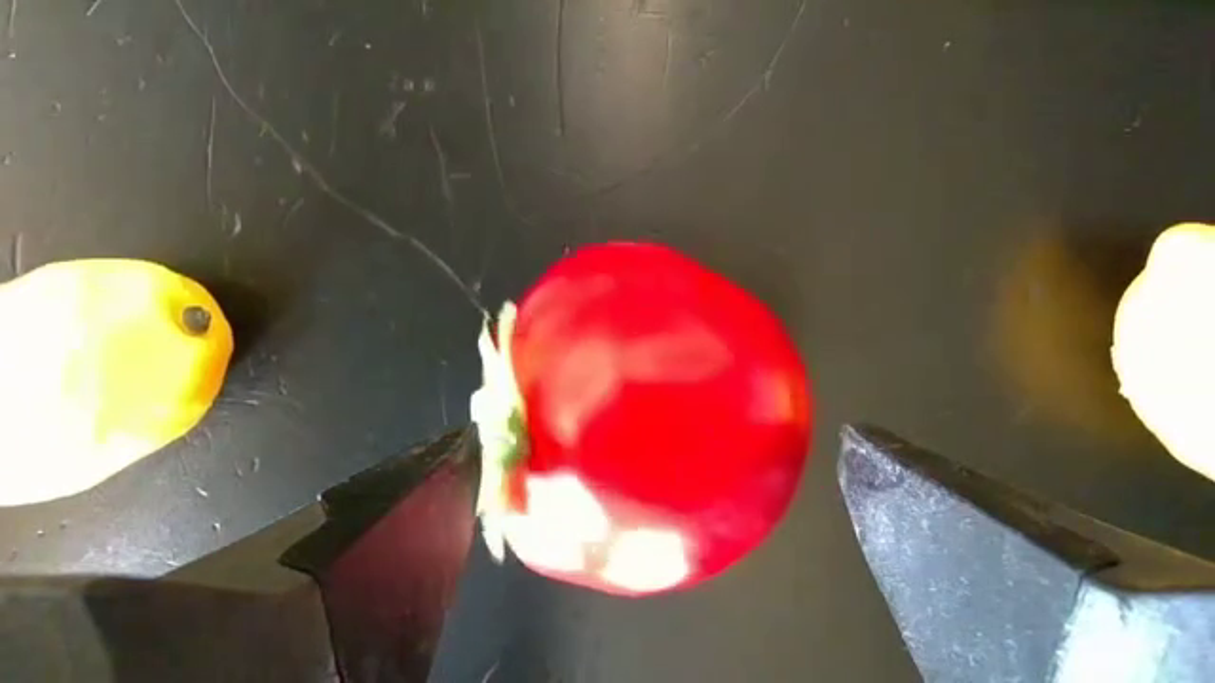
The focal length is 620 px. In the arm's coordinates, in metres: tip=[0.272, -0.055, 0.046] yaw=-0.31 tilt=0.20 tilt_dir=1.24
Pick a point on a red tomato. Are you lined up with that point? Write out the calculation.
Red tomato: pixel (646, 418)
Where the gripper would land: (668, 453)
Gap right in the picture ≈ -0.004 m
Gap up in the picture ≈ 0.007 m
Picture right, in the arm's axes = (cos(yaw), sin(yaw)) = (cos(-0.31), sin(-0.31)) = (0.952, -0.305)
Picture up, in the arm's axes = (-sin(yaw), cos(yaw)) = (0.305, 0.952)
Move = gap right × picture right + gap up × picture up = -0.004 × (0.952, -0.305) + 0.007 × (0.305, 0.952) = (-0.002, 0.008) m
New position = tip + move = (0.272, -0.055) + (-0.002, 0.008) = (0.270, -0.047) m
Length of the move = √((-0.002)² + 0.008²) = 0.008 m
Lined up (within 0.02 m)? 0.008 < 0.02, so yes
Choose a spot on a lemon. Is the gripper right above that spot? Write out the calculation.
Lemon: pixel (105, 370)
Where the gripper would land: (668, 453)
Gap right in the picture ≈ -0.117 m
Gap up in the picture ≈ 0.012 m
Picture right, in the arm's axes = (cos(yaw), sin(yaw)) = (cos(-0.31), sin(-0.31)) = (0.952, -0.305)
Picture up, in the arm's axes = (-sin(yaw), cos(yaw)) = (0.305, 0.952)
Move = gap right × picture right + gap up × picture up = -0.117 × (0.952, -0.305) + 0.012 × (0.305, 0.952) = (-0.108, 0.047) m
New position = tip + move = (0.272, -0.055) + (-0.108, 0.047) = (0.164, -0.008) m
Length of the move = √((-0.108)² + 0.047²) = 0.118 m
Lined up (within 0.02 m)? 0.118 ≥ 0.02, so no
